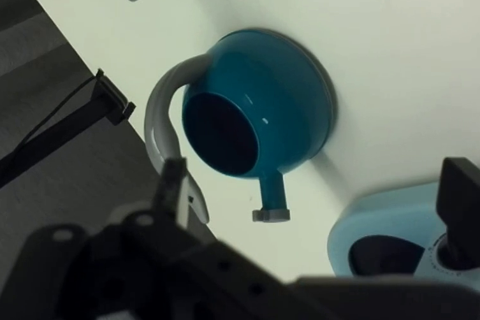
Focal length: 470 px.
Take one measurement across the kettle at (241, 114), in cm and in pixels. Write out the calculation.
Real size ~ 13.2 cm
Edge pixels: (163, 75), (316, 152)
Apparent size = sqrt((316 - 163)**2 + (152 - 75)**2) = 171 px
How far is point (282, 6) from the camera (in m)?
0.345
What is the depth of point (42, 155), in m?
0.495
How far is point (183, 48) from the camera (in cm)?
43.5
